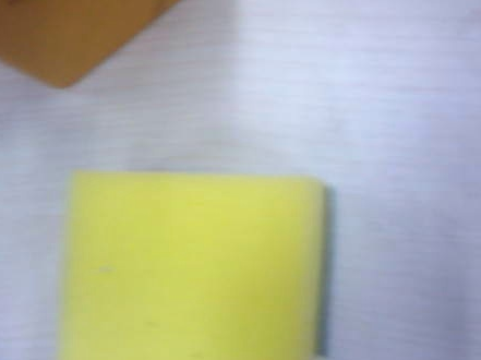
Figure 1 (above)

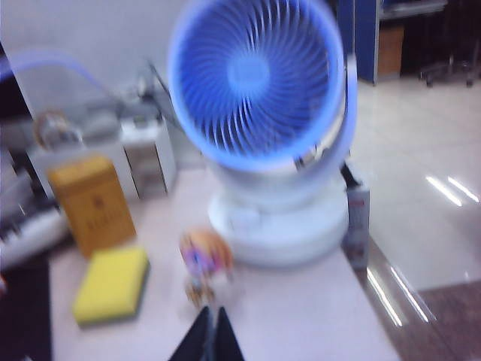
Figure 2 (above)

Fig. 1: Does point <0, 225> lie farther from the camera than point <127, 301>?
yes

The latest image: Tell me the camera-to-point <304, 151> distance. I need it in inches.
Roughly 14.5 inches.

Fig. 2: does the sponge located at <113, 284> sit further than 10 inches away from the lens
yes

